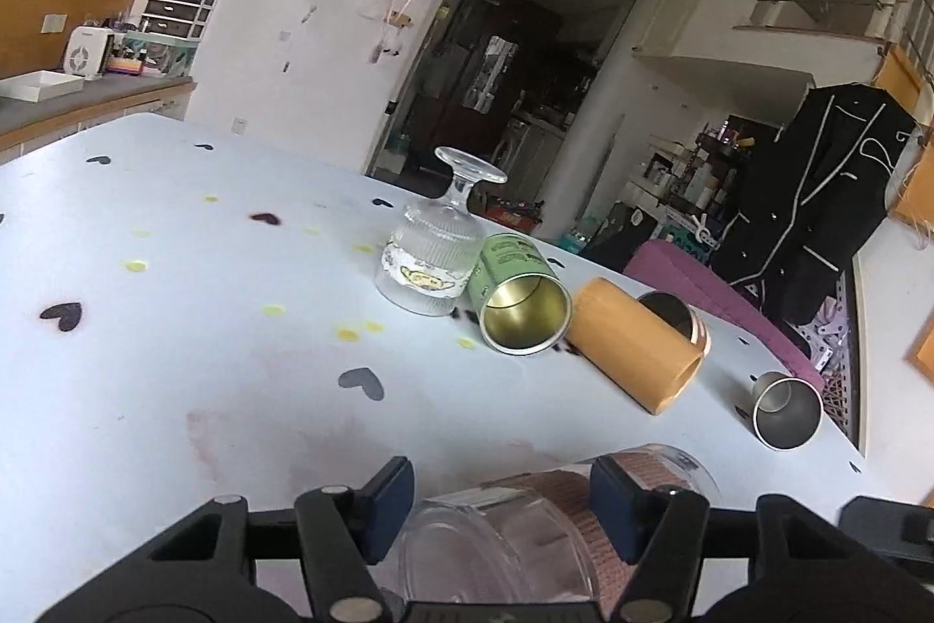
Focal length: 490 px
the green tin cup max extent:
10 cm
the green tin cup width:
7 cm
